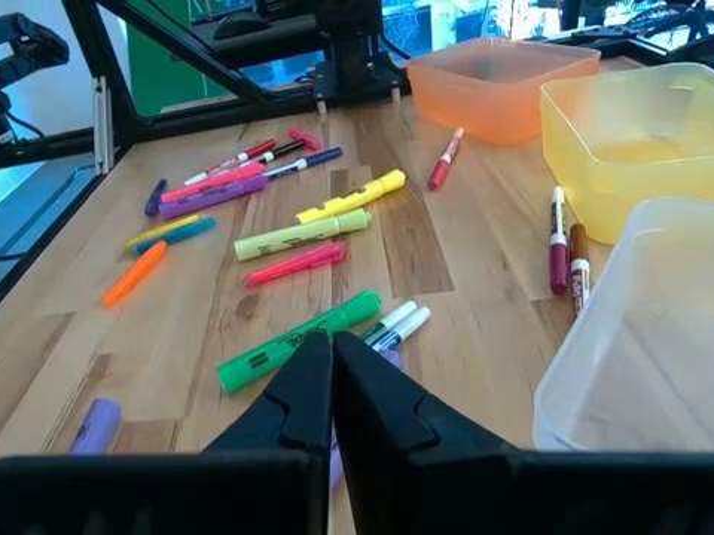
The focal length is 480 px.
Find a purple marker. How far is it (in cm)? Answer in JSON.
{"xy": [231, 190], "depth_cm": 52.4}
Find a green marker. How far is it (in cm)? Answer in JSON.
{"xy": [247, 366], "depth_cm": 29.9}
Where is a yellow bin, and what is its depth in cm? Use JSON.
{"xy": [647, 128], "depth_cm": 44.5}
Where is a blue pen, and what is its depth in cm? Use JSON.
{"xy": [198, 228], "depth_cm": 47.7}
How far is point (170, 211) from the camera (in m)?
0.519
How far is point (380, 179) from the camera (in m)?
0.502
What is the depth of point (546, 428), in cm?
17.5
